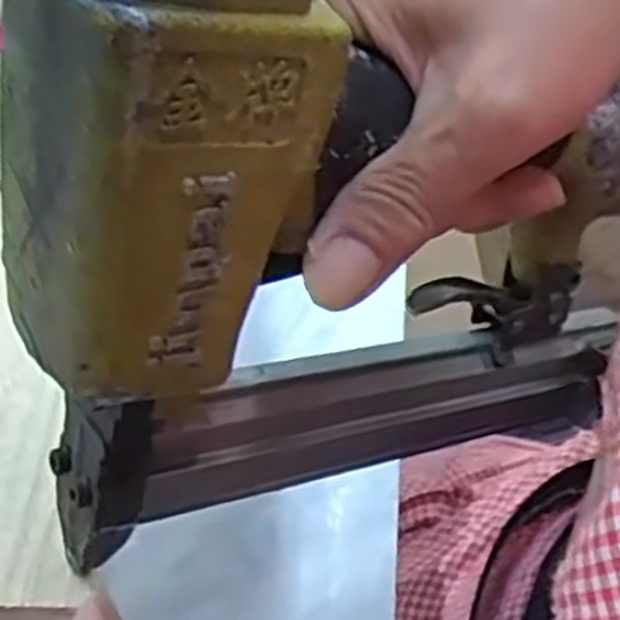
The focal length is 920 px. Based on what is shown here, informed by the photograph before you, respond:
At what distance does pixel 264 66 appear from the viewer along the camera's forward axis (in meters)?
0.172

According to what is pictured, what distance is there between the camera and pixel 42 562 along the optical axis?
25.2 cm

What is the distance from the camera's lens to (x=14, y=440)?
0.282 metres

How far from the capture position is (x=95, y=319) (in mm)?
183

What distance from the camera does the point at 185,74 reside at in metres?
0.162

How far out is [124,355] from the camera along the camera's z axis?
0.190 m

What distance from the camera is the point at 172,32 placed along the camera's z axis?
15.6cm

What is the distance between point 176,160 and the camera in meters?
0.171

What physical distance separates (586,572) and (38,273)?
11.9 centimetres

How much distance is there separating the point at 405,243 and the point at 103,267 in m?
0.073

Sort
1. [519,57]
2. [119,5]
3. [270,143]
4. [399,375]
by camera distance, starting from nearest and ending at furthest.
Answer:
[119,5] < [270,143] < [519,57] < [399,375]

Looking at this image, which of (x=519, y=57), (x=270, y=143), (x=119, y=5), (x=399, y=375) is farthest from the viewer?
(x=399, y=375)

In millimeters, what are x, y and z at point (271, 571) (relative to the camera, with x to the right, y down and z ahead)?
(-14, 90, 325)

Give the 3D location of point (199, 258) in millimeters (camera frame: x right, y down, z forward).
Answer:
(-23, -11, 185)

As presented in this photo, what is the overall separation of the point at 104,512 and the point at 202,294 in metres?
0.070

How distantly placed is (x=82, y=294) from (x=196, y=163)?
35mm

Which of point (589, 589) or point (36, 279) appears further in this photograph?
point (36, 279)

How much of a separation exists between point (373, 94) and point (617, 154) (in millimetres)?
85

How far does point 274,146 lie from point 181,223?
2.4 centimetres

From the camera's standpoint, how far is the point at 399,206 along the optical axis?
212 millimetres

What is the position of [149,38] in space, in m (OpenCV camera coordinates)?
(-0.028, -0.047, 0.154)

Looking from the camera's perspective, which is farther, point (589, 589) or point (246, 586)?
point (246, 586)

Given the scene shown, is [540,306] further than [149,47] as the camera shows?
Yes
